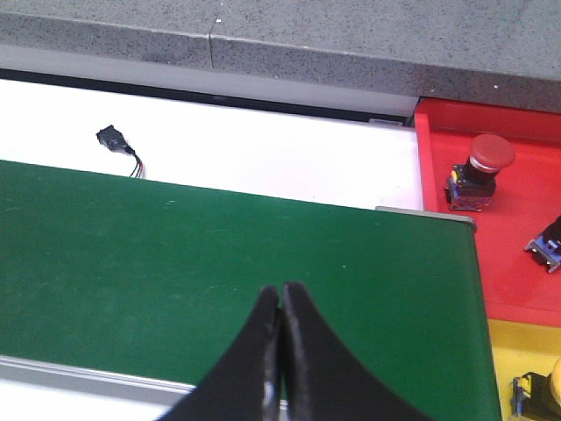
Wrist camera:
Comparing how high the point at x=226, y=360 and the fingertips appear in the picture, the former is lower.
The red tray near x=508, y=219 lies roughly 14.2 in from the fingertips.
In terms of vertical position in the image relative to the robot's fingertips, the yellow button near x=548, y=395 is further down.
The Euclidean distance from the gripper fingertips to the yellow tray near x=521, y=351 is 11.6 in.
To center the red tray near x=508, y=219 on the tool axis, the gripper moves 8.5 in to the right and 3.5 in down.
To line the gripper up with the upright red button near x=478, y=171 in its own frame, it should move 6.7 in to the right and 1.4 in down.
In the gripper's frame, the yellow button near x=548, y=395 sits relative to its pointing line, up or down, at 5.6 in down.
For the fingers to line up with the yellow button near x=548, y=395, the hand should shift 6.7 in to the right.
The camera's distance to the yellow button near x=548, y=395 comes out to 10.9 in.
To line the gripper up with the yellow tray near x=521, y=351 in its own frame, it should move 7.3 in to the right and 6.1 in down.
